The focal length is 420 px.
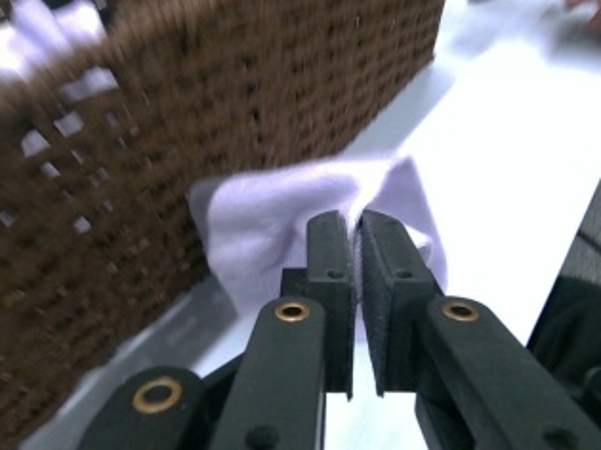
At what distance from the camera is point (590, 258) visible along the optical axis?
3.010ft

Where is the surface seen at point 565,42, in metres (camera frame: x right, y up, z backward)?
(0.213, 0.146, -0.325)

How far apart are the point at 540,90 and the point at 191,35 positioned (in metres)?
0.265

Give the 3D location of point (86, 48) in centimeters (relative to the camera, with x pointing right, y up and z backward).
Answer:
(-5.4, 4.4, -10.4)

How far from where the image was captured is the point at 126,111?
0.394ft

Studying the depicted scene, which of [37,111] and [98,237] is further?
[98,237]

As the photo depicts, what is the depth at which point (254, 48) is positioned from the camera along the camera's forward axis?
0.149 meters

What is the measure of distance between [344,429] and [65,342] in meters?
0.107

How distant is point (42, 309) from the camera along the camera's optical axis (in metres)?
0.131

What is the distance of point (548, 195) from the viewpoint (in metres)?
0.230

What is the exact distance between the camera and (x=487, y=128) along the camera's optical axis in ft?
0.868

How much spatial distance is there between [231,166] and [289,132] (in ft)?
0.122

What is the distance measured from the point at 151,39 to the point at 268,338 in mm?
93

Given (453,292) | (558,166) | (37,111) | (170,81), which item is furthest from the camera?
(558,166)

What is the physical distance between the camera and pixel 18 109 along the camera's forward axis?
0.317 feet

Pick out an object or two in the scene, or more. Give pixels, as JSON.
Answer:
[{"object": "lavender cloth", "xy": [304, 218]}]

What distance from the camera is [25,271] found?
120 millimetres

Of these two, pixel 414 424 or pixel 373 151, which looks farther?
pixel 373 151
